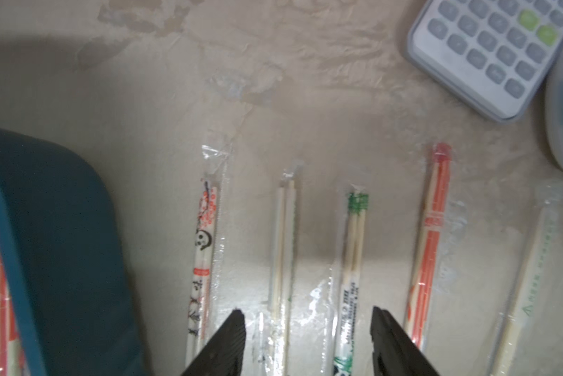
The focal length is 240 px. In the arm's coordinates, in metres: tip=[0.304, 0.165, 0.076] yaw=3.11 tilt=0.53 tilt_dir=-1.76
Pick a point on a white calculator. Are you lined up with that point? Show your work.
White calculator: pixel (487, 34)
Going straight down, the gripper lands at: (303, 284)
Error right in the image ≈ 0.105 m
Error up in the image ≈ 0.140 m
Image right, in the arm's axes = (cos(yaw), sin(yaw)) = (cos(3.11), sin(3.11)) = (-1.000, 0.032)
Image up, in the arm's axes = (-sin(yaw), cos(yaw)) = (-0.032, -1.000)
Move = error right · image right + error up · image up = 0.105 · (-1.000, 0.032) + 0.140 · (-0.032, -1.000) = (-0.109, -0.137) m
New position = tip + move = (0.304, 0.165) + (-0.109, -0.137) = (0.195, 0.028) m
Length of the move = √((-0.109)² + (-0.137)²) = 0.175 m
Lined up (within 0.02 m)? 0.175 ≥ 0.02, so no
